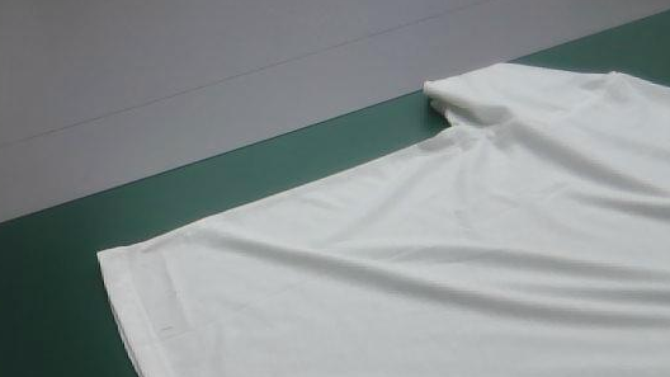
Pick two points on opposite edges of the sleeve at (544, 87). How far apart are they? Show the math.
Actual size ~ 19.5 cm
Edges: (432, 102), (606, 80)
Size in pixels = sqrt((606 - 432)**2 + (102 - 80)**2) = 175 px
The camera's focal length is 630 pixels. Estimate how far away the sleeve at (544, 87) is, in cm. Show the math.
Depth = focal length * actual size / size in pixels = 630 * 19.5 / 175 = 70.2 cm
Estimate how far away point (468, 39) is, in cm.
81.0
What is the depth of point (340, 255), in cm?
54.8
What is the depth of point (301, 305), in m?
0.52
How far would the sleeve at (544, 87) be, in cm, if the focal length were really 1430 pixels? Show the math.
Depth = focal length * actual size / size in pixels = 1430 * 19.5 / 175 = 159.3 cm
